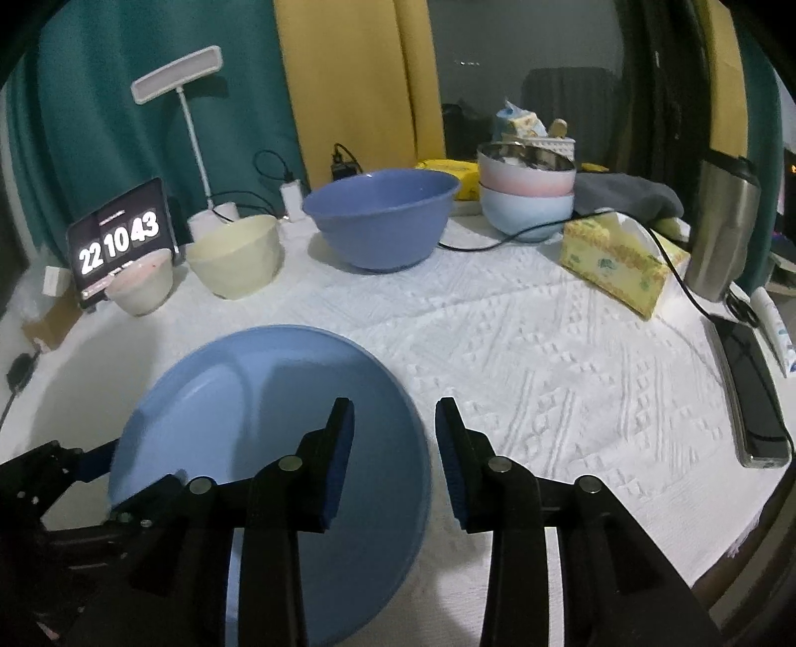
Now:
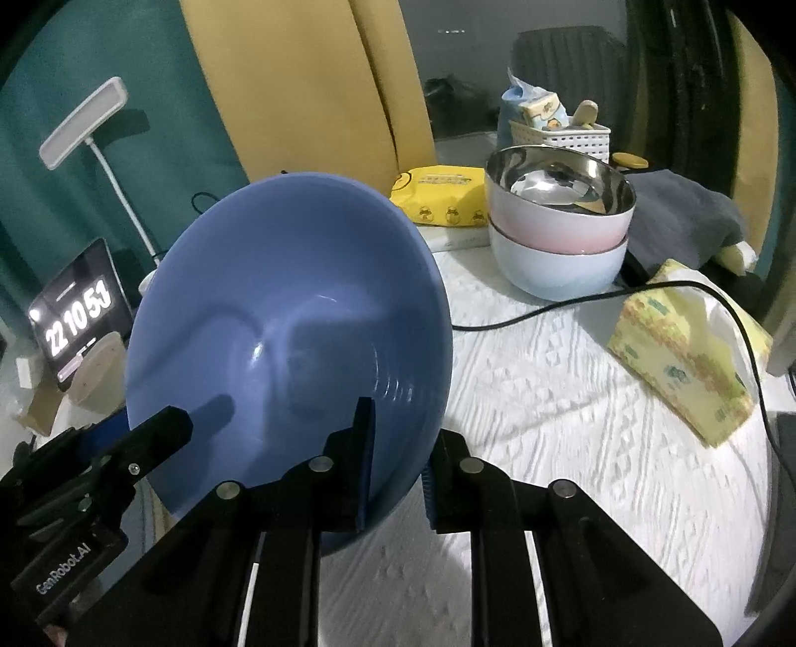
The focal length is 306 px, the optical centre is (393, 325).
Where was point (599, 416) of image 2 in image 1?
[554, 292]
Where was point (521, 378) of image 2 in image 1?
[498, 273]
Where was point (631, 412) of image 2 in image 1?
[579, 293]
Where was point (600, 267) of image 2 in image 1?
[554, 210]
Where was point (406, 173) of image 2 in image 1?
[422, 162]
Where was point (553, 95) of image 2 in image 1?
[533, 114]
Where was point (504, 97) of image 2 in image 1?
[498, 115]
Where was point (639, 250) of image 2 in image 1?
[585, 212]
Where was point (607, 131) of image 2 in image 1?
[572, 141]
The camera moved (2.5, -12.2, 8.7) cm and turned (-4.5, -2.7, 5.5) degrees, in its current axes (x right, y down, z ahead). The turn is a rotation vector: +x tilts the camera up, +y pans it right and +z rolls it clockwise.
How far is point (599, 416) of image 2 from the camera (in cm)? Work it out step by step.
In image 1: (554, 292)
Lens distortion: too large to triangulate
Depth ≈ 15.6 cm
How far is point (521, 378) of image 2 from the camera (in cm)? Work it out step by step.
In image 1: (498, 273)
Lens distortion: too large to triangulate
Depth ≈ 19.4 cm
